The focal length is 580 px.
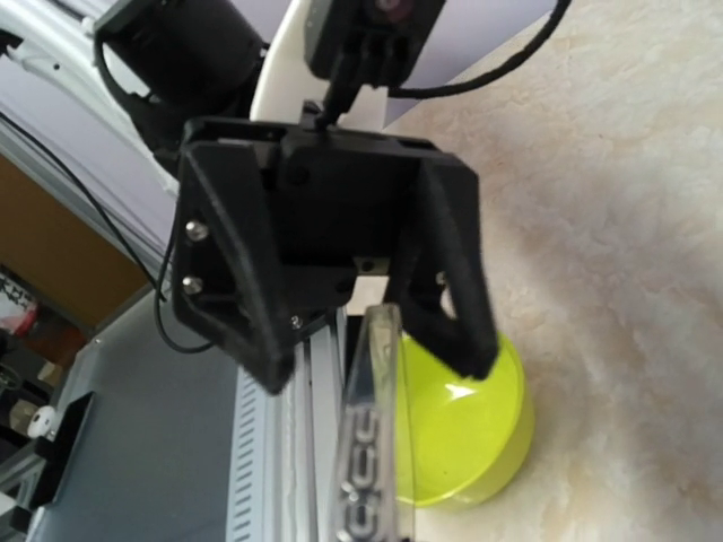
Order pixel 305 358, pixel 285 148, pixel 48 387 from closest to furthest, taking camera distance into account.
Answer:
1. pixel 285 148
2. pixel 305 358
3. pixel 48 387

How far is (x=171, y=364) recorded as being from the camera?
64.9 cm

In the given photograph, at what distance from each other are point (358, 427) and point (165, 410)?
1.778 feet

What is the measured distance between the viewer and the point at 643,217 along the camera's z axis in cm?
34.9

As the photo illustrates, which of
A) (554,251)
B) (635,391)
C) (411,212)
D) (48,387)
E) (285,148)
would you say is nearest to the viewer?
(285,148)

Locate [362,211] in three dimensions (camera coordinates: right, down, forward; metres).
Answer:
(0.002, -0.022, 0.212)

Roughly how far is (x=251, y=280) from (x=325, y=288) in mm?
75

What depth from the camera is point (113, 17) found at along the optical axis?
21.4 centimetres

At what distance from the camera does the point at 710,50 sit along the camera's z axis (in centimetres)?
39.8

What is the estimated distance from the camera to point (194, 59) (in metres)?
0.232

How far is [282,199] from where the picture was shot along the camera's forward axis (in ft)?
0.653

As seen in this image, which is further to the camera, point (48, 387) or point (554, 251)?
point (48, 387)

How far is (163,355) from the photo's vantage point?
0.676 meters

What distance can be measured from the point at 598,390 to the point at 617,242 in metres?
0.106

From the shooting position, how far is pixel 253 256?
0.502 ft

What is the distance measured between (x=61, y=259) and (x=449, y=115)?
4.252 feet

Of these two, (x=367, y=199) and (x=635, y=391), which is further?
(x=635, y=391)

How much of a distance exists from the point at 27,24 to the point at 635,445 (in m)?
0.431

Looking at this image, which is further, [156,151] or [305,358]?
[305,358]

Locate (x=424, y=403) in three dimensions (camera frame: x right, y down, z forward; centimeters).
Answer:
(4.3, 8.3, 35.5)

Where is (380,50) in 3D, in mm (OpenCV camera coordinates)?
(8, -69, 174)

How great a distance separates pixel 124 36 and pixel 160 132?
0.075m

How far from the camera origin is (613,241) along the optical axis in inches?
13.94
